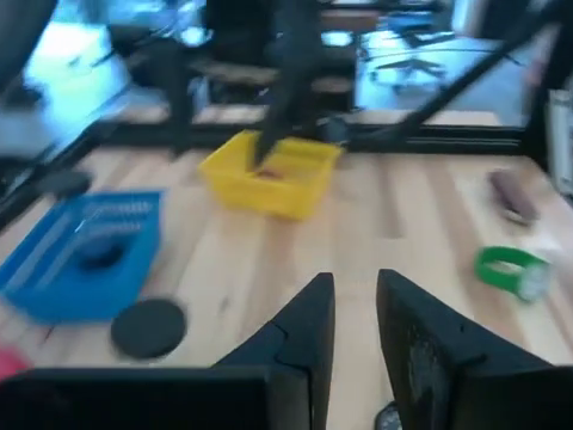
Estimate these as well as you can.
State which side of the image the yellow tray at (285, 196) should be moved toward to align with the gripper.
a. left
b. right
b
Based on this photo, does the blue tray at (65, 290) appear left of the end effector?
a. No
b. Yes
b
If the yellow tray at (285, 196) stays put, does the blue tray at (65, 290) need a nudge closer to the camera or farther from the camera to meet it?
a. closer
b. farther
b
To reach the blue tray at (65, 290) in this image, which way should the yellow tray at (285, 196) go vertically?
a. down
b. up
a
